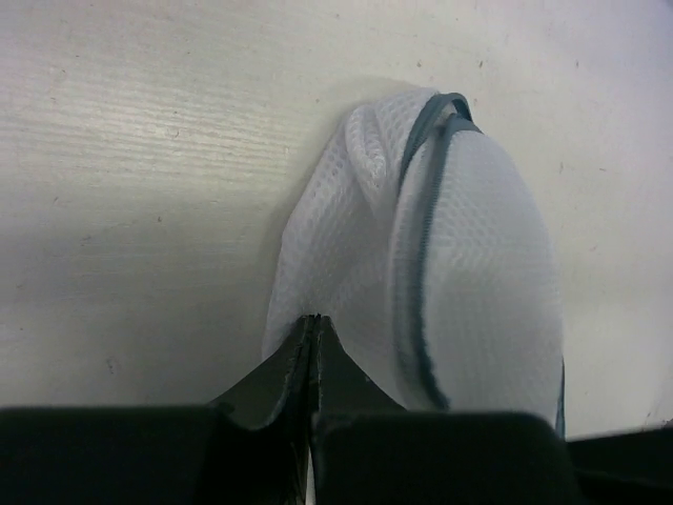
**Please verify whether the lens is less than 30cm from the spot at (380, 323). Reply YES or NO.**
YES.

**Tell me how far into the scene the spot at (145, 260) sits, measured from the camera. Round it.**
12cm.

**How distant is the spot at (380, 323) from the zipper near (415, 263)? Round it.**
3cm.

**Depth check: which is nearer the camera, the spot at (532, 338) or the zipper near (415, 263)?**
The zipper near (415, 263).

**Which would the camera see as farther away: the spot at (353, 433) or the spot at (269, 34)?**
The spot at (269, 34).

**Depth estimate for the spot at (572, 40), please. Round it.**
25cm.

